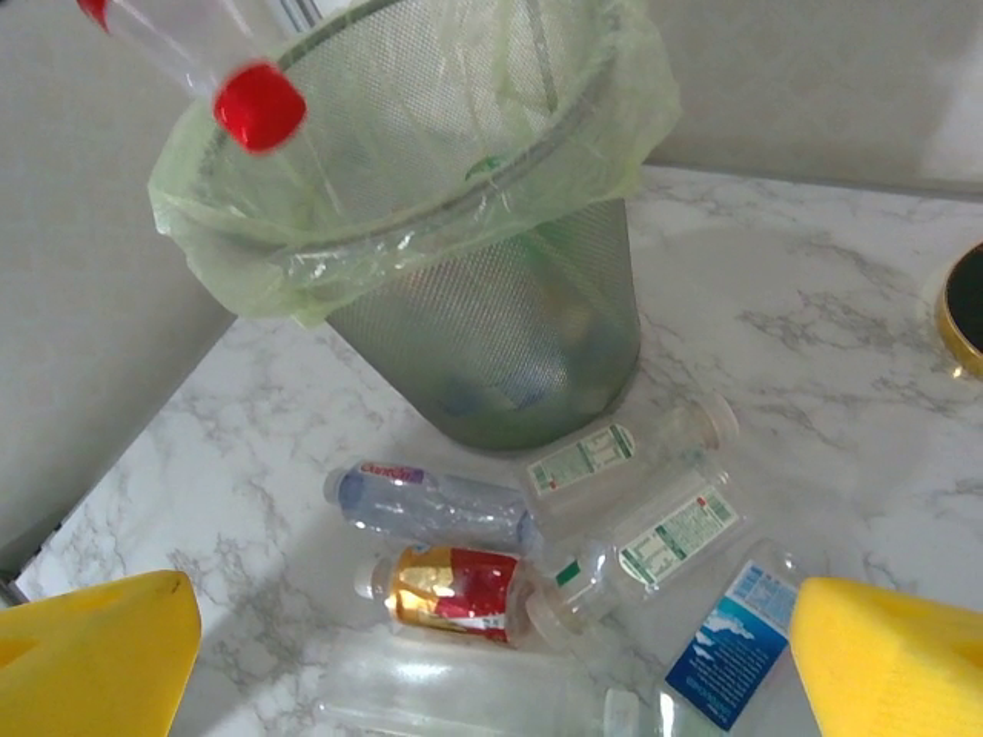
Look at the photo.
Q1. Is the straight-line separation between the blue-and-white label and the gripper's fingertips more than 70 cm? Yes or no?
A1. no

Q2. Compared to the blue-and-white label, is the red-printed bottle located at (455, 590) more to the left or to the right in this photo?
A2. left

